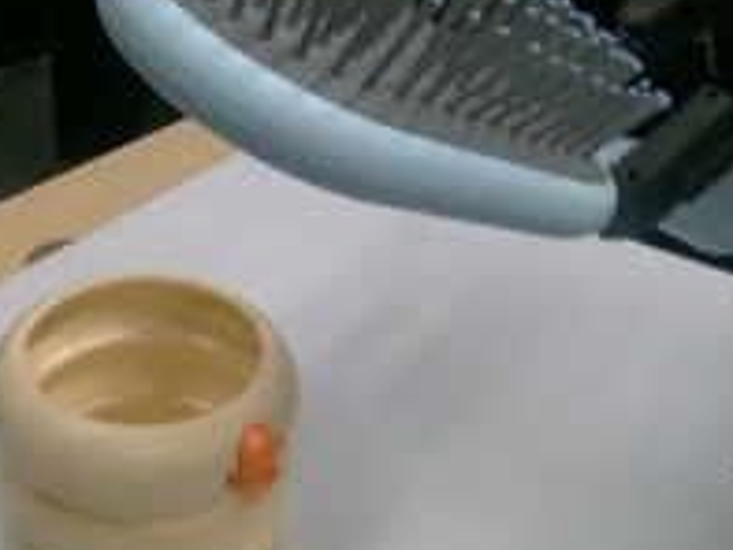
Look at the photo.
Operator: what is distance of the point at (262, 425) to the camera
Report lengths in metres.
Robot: 0.245
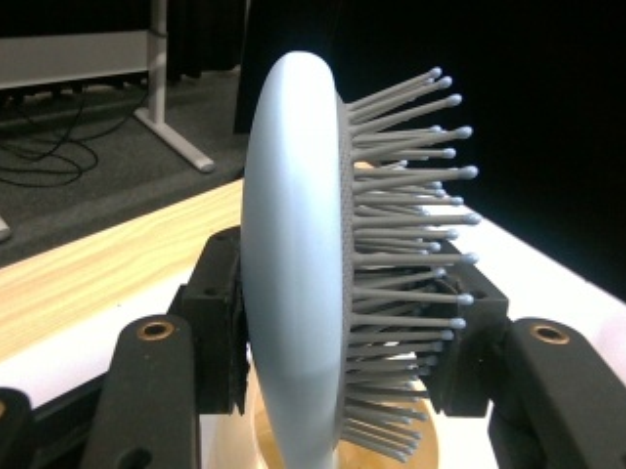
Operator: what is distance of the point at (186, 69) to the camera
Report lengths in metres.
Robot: 2.043
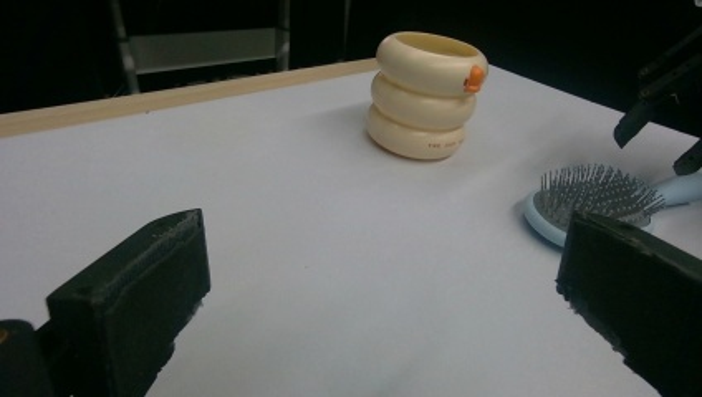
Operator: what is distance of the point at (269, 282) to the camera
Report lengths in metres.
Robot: 0.211
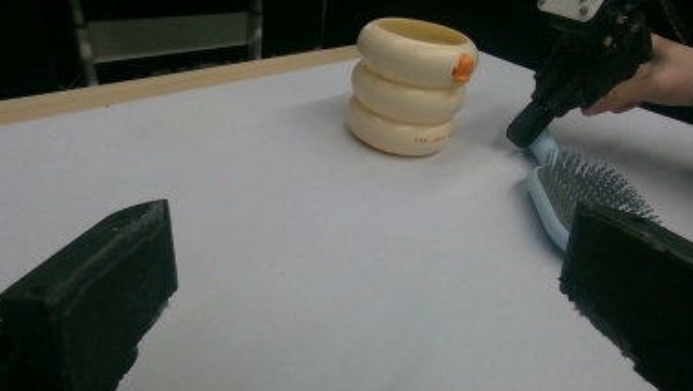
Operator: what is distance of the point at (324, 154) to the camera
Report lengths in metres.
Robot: 0.341
